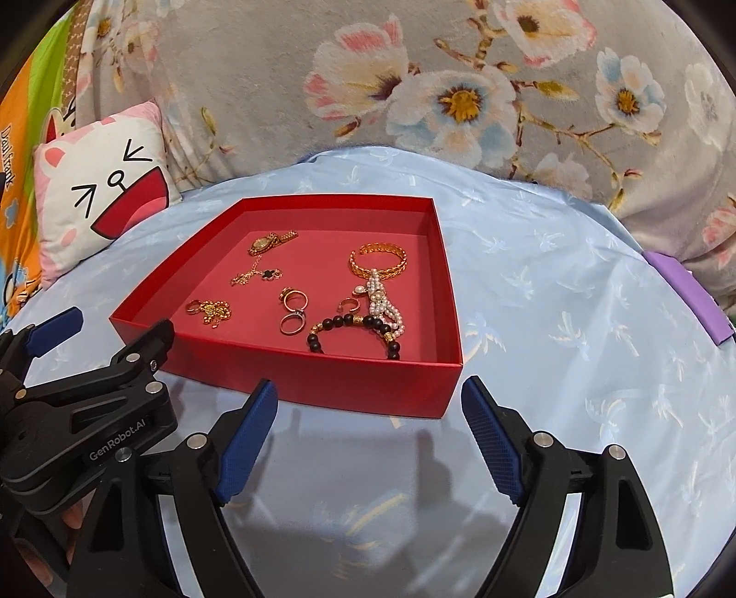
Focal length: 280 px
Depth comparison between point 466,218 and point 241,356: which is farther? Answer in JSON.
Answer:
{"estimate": "point 466,218"}
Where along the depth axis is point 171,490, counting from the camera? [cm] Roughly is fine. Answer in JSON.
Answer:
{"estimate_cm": 5}
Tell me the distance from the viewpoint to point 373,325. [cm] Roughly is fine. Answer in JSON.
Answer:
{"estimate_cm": 20}
